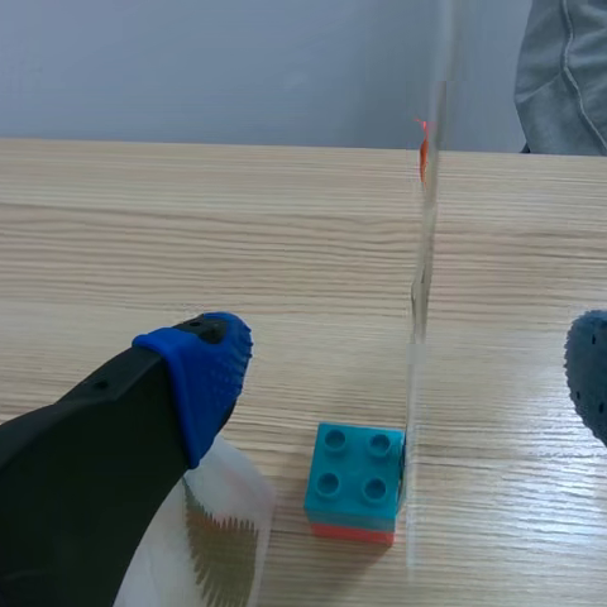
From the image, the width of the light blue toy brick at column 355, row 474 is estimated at 3cm.
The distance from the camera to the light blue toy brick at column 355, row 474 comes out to 17cm.
